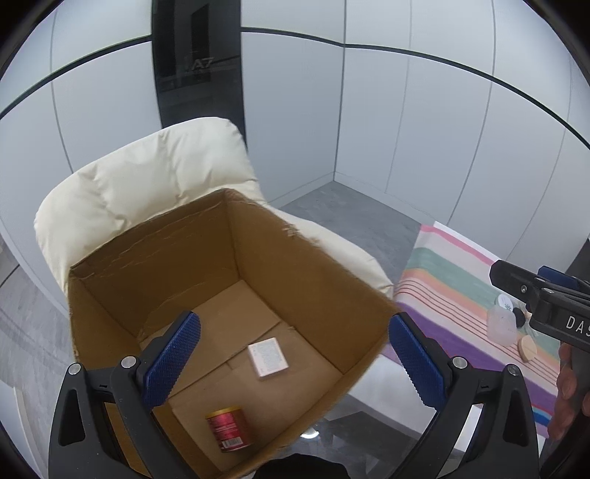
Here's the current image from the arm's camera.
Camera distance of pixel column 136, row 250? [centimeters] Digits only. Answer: 26.7
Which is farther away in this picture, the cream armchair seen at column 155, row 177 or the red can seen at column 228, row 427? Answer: cream armchair
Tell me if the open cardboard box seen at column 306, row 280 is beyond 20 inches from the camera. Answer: no
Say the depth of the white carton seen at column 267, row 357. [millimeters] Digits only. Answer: 294
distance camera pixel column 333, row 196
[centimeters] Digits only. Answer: 150.0
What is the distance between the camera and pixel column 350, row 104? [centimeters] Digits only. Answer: 121.2
